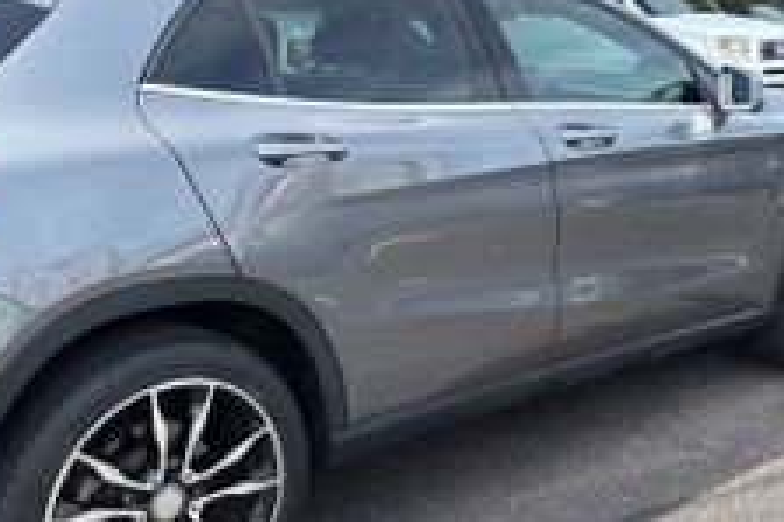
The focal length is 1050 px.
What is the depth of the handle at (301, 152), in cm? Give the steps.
Endpoints: (254, 151), (348, 147)
Actual size ≈ 20.2 cm
Size in pixels = √((348 − 254)² + (151 − 147)²) = 94 px
Distance from the camera = focal length × actual size / size in pixels = 1050 × 20.2 / 94 = 225.6 cm
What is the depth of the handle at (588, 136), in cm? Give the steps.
Endpoints: (561, 136), (617, 138)
Actual size ≈ 15.5 cm
Size in pixels = √((617 − 561)² + (138 − 136)²) = 56 px
Distance from the camera = focal length × actual size / size in pixels = 1050 × 15.5 / 56 = 290.6 cm
